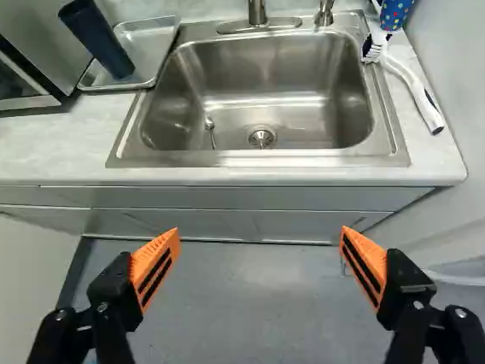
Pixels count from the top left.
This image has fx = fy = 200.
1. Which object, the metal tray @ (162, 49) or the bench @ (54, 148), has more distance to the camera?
The metal tray.
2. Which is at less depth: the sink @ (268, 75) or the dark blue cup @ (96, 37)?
The dark blue cup.
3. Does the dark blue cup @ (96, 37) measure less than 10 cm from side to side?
Yes.
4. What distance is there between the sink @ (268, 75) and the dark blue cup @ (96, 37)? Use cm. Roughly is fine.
48 cm.
